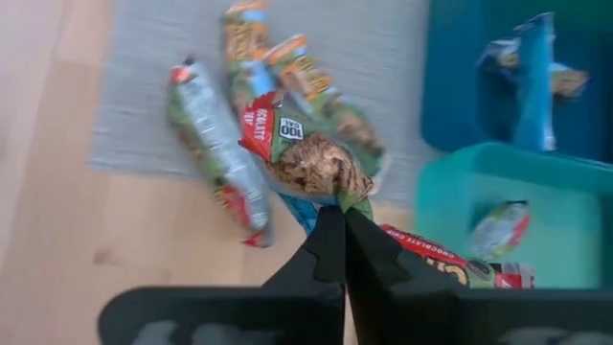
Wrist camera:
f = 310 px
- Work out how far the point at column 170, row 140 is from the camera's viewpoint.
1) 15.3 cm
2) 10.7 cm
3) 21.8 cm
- 3
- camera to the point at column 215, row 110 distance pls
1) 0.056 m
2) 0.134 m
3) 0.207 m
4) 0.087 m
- 3
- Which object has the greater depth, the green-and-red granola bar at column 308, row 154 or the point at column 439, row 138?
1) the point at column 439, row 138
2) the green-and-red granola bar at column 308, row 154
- 1
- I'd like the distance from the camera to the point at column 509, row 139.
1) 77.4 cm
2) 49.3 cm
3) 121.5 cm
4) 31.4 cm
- 4
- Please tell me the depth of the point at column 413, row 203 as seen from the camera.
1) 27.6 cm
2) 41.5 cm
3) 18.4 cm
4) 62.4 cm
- 1
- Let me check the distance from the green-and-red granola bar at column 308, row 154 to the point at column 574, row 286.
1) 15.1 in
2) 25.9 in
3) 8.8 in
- 1
